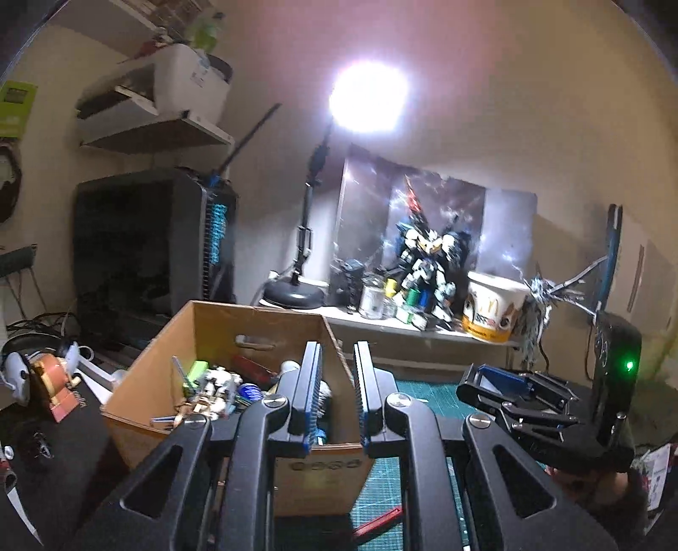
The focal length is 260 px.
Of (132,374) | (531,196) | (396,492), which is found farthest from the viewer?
(531,196)

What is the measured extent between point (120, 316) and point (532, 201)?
45.52 inches

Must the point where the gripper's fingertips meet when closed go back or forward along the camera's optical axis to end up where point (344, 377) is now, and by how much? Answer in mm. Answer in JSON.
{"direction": "forward", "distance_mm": 198}

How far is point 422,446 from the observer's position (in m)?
0.056

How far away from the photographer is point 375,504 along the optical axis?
26.0 centimetres

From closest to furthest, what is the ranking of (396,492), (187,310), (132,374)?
(132,374)
(396,492)
(187,310)

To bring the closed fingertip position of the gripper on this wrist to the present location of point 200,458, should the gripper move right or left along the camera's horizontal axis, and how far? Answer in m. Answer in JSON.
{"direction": "left", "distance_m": 0.036}

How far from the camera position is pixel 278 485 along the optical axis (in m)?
0.194

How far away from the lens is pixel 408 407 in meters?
0.074

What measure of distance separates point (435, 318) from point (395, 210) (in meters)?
0.302

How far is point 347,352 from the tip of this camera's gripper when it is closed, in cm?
54.4

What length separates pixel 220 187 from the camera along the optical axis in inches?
19.62

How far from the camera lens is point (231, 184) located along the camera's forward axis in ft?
2.139

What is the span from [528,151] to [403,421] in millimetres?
941

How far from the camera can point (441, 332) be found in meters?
0.566

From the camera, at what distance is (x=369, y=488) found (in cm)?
28.8

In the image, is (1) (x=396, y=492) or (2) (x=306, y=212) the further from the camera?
(2) (x=306, y=212)

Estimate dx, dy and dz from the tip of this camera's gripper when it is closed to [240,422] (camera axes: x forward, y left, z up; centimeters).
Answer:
(-6.4, 2.9, -0.6)

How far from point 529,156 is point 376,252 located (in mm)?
634

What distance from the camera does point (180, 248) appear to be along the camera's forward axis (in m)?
0.443

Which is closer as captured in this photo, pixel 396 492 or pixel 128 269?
pixel 396 492

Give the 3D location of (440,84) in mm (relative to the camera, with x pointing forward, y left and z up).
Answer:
(578, -308, 609)

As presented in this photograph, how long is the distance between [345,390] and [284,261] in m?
0.466

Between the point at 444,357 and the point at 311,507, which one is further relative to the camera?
the point at 444,357

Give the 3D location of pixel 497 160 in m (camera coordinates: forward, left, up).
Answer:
(0.626, -0.483, 0.377)

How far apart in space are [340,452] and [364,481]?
2.74 inches

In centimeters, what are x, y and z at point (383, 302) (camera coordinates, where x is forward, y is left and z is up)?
(57.4, -9.9, -3.9)
